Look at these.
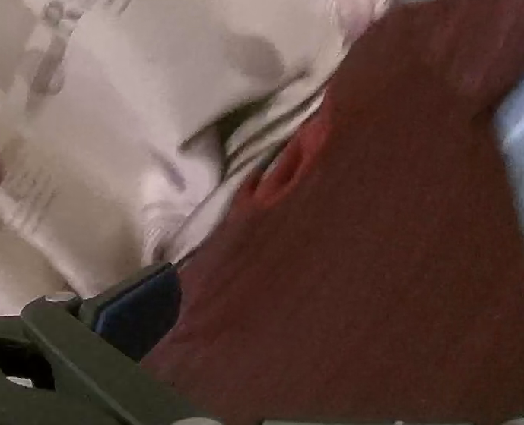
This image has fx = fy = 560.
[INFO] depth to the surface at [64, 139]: 80.1 cm
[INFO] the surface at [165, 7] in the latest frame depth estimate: 58.6 cm
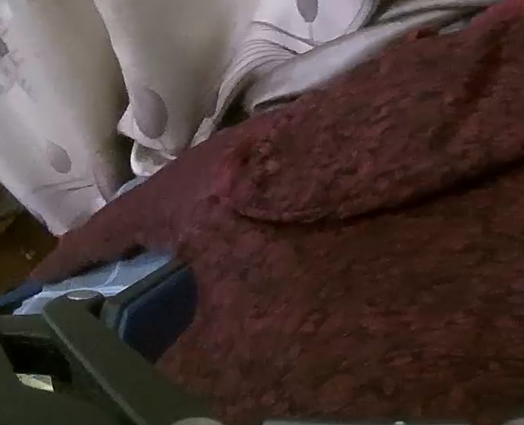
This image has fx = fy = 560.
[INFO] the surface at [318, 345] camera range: 21.4 cm
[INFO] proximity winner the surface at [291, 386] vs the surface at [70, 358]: The surface at [70, 358]
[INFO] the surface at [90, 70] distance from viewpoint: 78.7 cm
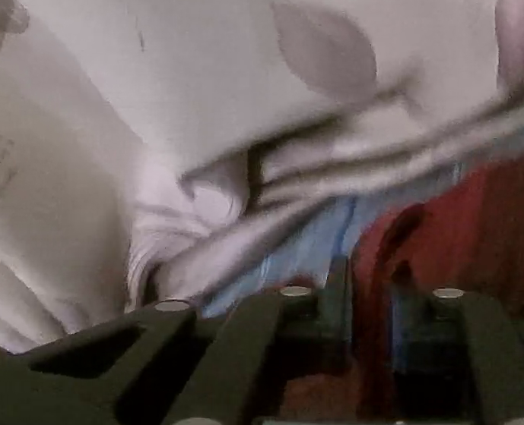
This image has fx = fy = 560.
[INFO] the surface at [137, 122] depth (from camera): 37.4 cm
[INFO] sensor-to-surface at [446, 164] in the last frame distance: 33.4 cm
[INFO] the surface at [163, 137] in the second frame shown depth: 67.3 cm
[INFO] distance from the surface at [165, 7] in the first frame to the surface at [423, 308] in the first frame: 45.9 cm
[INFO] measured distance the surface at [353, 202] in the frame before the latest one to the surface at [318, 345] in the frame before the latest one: 8.2 cm
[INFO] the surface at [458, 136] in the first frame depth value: 32.2 cm
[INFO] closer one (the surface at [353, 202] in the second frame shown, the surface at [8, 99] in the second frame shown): The surface at [353, 202] in the second frame shown
